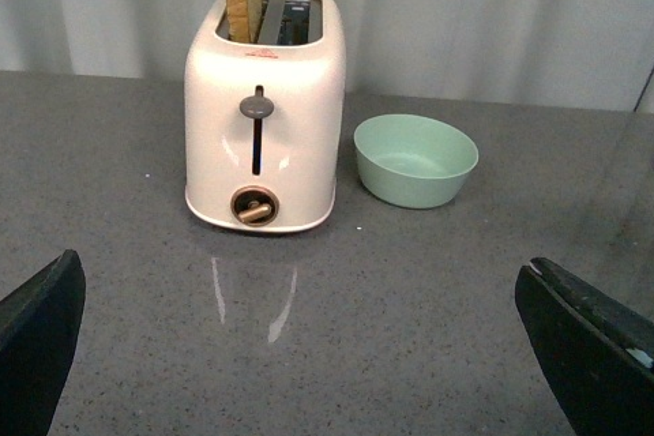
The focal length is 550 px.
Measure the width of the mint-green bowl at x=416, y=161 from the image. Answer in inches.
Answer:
Probably around 4.4 inches.
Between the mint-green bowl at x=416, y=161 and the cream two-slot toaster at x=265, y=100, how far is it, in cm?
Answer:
Approximately 26.3 centimeters.
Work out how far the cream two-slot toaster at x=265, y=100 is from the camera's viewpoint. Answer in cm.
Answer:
Depth: 38.6 centimeters.
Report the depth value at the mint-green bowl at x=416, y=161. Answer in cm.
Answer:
It's about 58.3 centimeters away.
